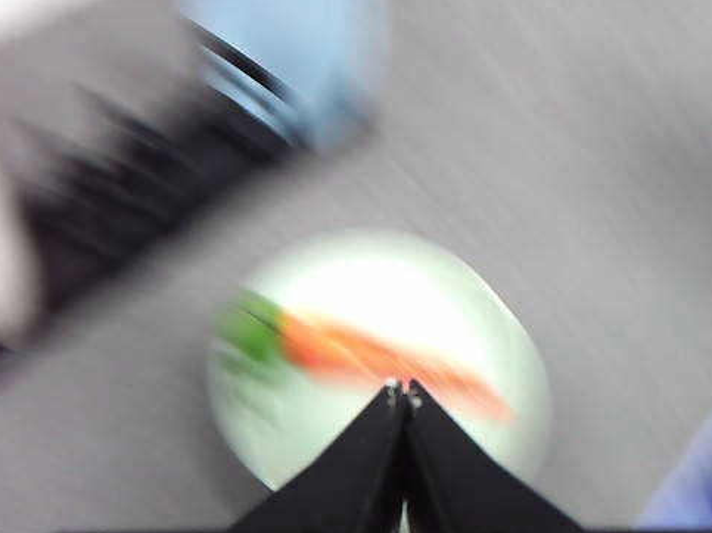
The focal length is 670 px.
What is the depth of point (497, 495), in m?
0.086
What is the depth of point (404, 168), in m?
0.585
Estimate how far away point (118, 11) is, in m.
0.747
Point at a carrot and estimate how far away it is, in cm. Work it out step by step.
Location: (322, 346)
Endpoints: (282, 337), (491, 388)
Size in the image = √((491 - 282)² + (388 - 337)²) = 215 px
Physical size ≈ 15.3 cm
Distance = focal length · physical size / size in the image = 670 · 15.3 / 215 = 47.7 cm
